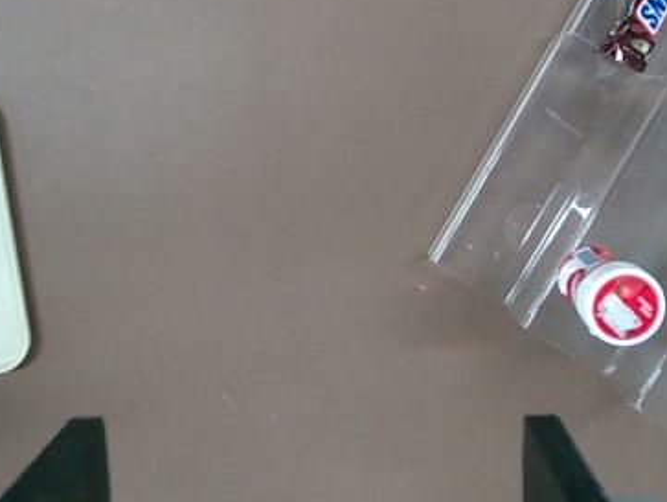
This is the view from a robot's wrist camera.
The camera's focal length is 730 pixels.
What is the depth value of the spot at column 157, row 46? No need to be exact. around 0.61 metres
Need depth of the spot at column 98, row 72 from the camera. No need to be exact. around 0.62 metres
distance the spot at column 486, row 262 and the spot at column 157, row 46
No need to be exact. around 0.33 metres
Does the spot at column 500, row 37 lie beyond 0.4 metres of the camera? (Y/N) Y
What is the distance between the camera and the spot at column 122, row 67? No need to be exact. around 0.62 metres
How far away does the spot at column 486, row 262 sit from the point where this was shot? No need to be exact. around 0.62 metres
